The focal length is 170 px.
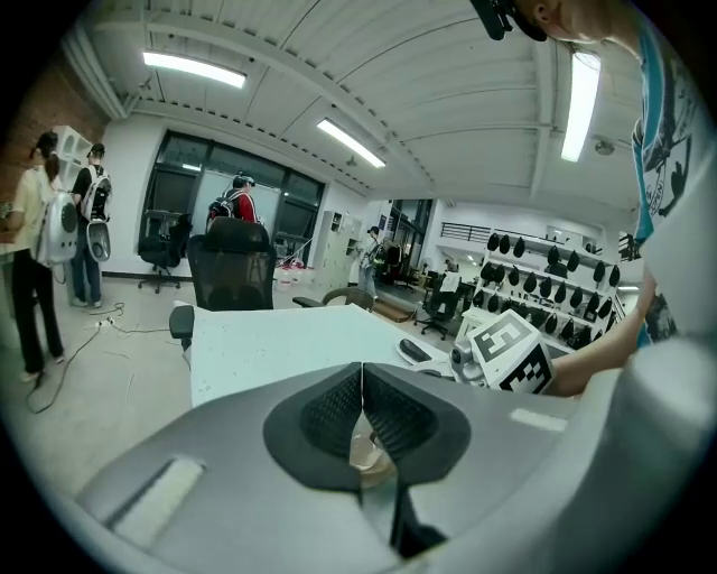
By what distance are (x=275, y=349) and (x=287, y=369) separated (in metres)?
0.080

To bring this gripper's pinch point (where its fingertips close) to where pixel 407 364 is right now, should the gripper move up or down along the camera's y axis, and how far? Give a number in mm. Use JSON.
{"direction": "down", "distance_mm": 191}

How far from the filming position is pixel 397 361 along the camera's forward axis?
0.470 m

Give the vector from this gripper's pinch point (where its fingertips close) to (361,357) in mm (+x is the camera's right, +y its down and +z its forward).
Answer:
(-8, 162, 351)

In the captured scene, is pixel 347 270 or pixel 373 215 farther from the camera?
pixel 373 215

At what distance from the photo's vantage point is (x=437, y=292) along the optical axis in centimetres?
248.5

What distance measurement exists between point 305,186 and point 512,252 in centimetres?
416.0

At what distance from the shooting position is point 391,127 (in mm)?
1808

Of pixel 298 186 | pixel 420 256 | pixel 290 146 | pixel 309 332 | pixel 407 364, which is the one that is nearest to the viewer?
pixel 407 364

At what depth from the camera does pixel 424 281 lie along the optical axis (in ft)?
16.988

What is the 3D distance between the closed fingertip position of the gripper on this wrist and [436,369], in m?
0.134

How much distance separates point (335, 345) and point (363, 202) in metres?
4.541

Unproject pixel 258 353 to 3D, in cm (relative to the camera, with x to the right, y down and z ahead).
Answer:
(-24.8, 17.2, 35.2)

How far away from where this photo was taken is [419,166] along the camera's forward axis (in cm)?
258.0

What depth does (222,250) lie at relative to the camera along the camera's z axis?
2.365ft

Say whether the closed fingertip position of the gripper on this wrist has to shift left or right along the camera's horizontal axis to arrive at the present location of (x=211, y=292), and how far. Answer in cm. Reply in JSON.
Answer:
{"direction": "left", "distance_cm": 77.1}

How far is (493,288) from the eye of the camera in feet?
6.821

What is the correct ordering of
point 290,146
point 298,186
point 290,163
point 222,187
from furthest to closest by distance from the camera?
1. point 298,186
2. point 290,163
3. point 290,146
4. point 222,187

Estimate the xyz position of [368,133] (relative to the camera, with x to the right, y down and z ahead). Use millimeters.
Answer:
(98, -2205, 2037)

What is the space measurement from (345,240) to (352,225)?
387 millimetres

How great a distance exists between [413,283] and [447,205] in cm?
286.6

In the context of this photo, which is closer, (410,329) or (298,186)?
(410,329)

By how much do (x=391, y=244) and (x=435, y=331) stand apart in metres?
3.001

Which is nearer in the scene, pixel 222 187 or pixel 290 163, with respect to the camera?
pixel 222 187

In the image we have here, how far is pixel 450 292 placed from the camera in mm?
2308

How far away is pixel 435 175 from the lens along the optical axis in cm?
274.3

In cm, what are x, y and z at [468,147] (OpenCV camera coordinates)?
(148.0, -185.9, 172.2)
